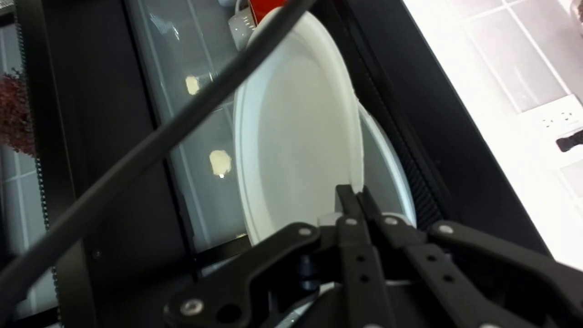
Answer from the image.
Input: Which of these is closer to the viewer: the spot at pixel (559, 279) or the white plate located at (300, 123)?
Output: the spot at pixel (559, 279)
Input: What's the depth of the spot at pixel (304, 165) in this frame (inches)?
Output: 9.0 inches
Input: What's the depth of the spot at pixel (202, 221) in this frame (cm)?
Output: 60.3 centimetres
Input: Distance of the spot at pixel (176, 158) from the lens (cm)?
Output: 64.1 centimetres
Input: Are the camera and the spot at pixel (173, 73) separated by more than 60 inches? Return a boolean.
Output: false
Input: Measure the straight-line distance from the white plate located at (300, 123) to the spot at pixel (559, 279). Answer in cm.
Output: 16.0 centimetres
